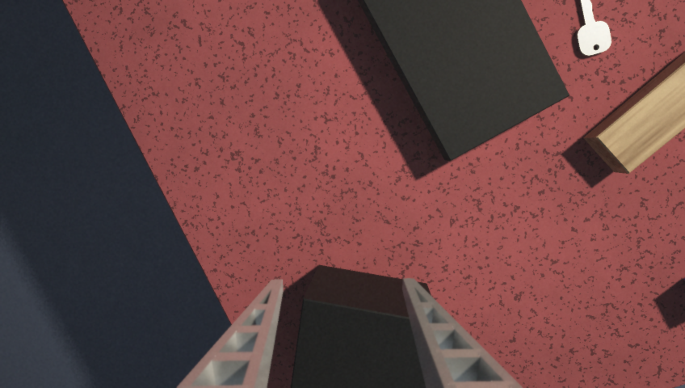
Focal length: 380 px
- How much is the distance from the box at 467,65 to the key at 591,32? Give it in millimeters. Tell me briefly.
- I get 90 mm.
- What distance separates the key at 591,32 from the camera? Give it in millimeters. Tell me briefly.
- Depth: 251 mm.
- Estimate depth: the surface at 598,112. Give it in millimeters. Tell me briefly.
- Estimated at 259 mm.
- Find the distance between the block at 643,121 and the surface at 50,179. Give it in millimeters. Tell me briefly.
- Around 1263 mm.
